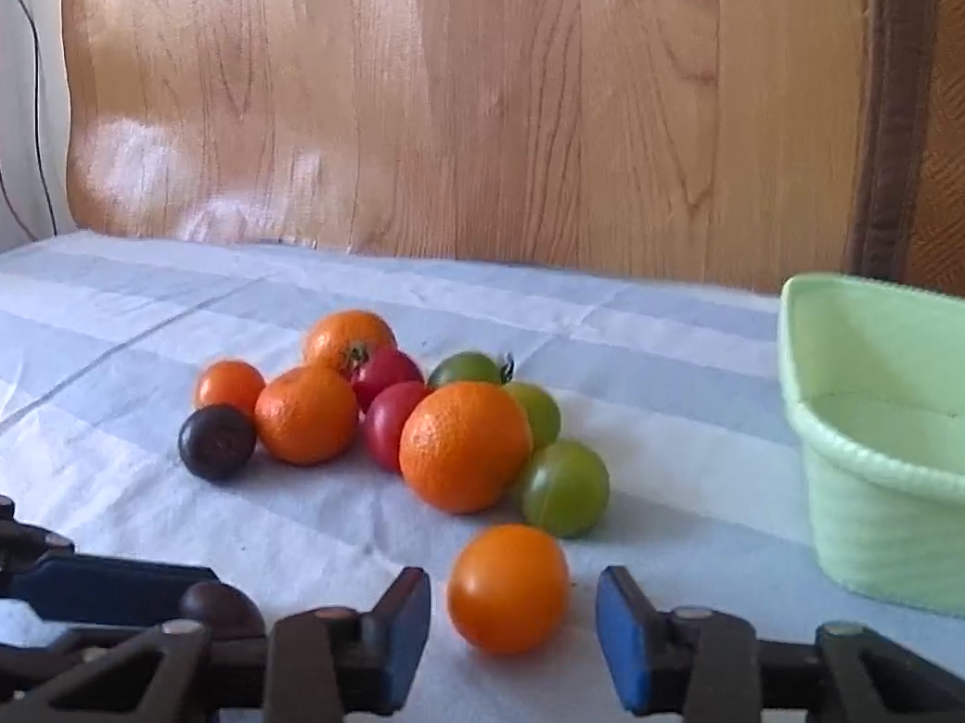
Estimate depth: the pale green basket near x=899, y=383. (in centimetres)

28.0 centimetres.

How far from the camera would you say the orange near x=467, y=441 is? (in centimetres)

20.2 centimetres.

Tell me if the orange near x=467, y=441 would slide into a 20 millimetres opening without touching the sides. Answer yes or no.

No.

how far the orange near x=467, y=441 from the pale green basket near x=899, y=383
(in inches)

8.1 inches.

